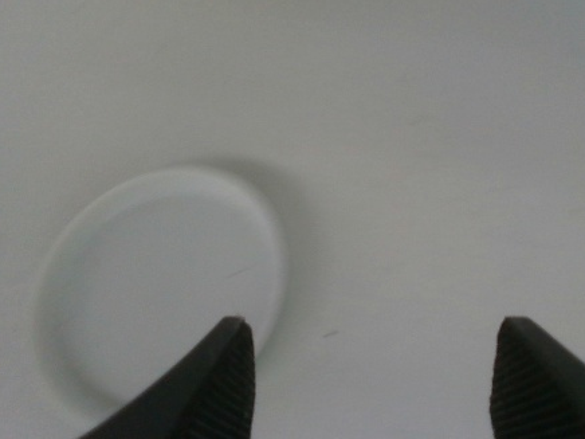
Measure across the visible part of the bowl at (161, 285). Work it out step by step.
Physical size ~ 19.5 cm
Opposite edges: (37, 329), (280, 230)
Size in the image = sqrt((280 - 37)**2 + (329 - 230)**2) = 262 px
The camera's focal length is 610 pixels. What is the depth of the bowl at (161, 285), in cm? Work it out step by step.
Depth = focal length * physical size / size in the image = 610 * 19.5 / 262 = 45.4 cm
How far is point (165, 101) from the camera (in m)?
0.533
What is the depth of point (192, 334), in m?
0.441
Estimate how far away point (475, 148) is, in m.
0.462
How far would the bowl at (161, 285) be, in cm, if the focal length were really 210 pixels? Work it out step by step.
Depth = focal length * physical size / size in the image = 210 * 19.5 / 262 = 15.6 cm
